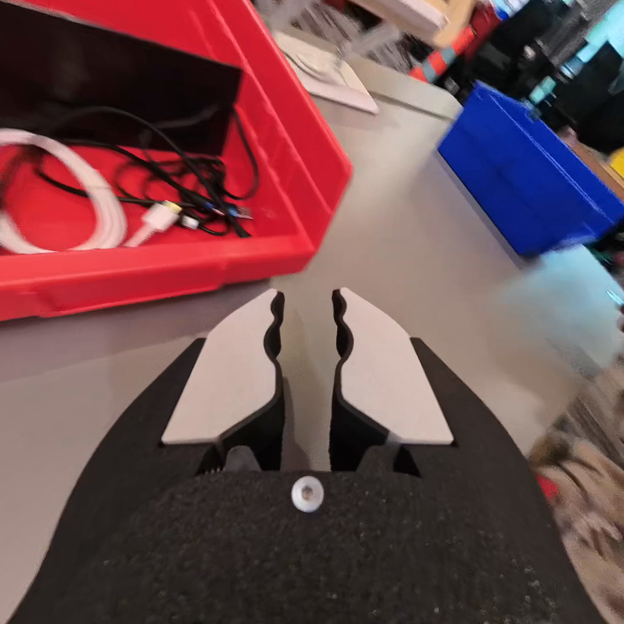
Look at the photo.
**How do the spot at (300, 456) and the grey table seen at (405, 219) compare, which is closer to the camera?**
Of the spot at (300, 456) and the grey table seen at (405, 219), the shallower in depth is the spot at (300, 456).

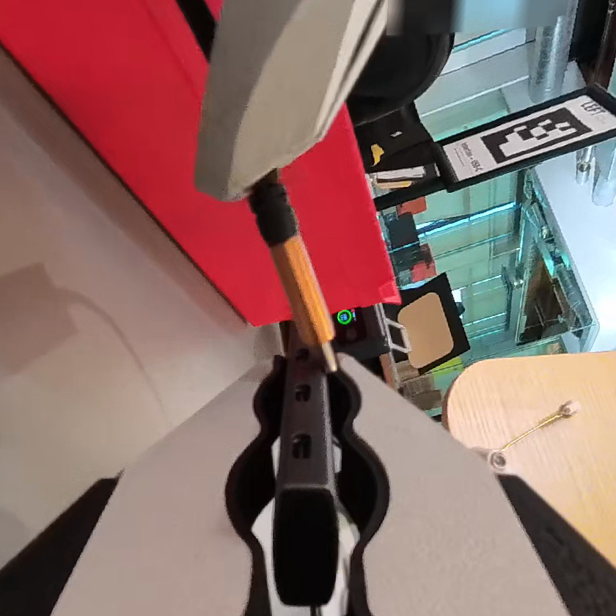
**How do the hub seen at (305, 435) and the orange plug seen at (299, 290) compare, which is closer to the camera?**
Of the hub seen at (305, 435) and the orange plug seen at (299, 290), the shallower in depth is the hub.

